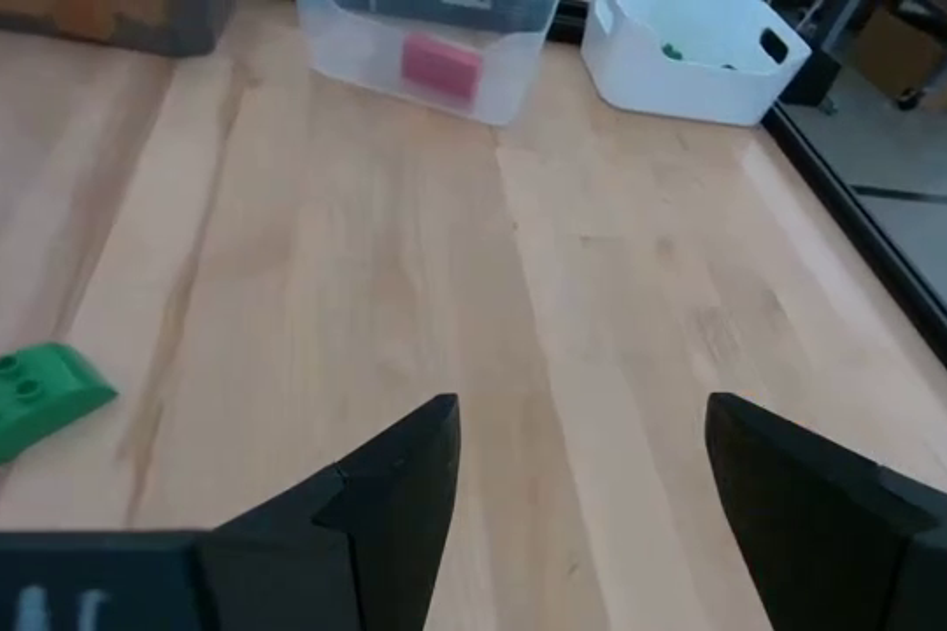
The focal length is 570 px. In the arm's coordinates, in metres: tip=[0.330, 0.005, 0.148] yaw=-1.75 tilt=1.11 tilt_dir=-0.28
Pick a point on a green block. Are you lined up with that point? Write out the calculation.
Green block: at (39, 388)
Going straight down, the gripper lands at: (476, 626)
Error right in the picture ≈ -0.176 m
Error up in the picture ≈ 0.065 m
Picture right, in the arm's axes = (cos(yaw), sin(yaw)) = (cos(-1.75), sin(-1.75)) = (-0.178, -0.984)
Picture up, in the arm's axes = (-sin(yaw), cos(yaw)) = (0.984, -0.178)
Move = error right × picture right + error up × picture up = -0.176 × (-0.178, -0.984) + 0.065 × (0.984, -0.178) = (0.095, 0.162) m
Target = tip + move = (0.330, 0.005) + (0.095, 0.162) = (0.425, 0.167) m
Distance to move = √(0.095² + 0.162²) = 0.188 m
Lined up (within 0.02 m)? 0.188 ≥ 0.02, so no
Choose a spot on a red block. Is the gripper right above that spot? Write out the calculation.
Red block: at (441, 63)
Going straight down, the gripper lands at: (476, 626)
Error right in the picture ≈ -0.057 m
Error up in the picture ≈ 0.362 m
Picture right, in the arm's axes = (cos(yaw), sin(yaw)) = (cos(-1.75), sin(-1.75)) = (-0.178, -0.984)
Picture up, in the arm's axes = (-sin(yaw), cos(yaw)) = (0.984, -0.178)
Move = error right × picture right + error up × picture up = -0.057 × (-0.178, -0.984) + 0.362 × (0.984, -0.178) = (0.366, -0.008) m
Target = tip + move = (0.330, 0.005) + (0.366, -0.008) = (0.696, -0.003) m
Distance to move = √(0.366² + (-0.008)²) = 0.366 m
Lined up (within 0.02 m)? 0.366 ≥ 0.02, so no
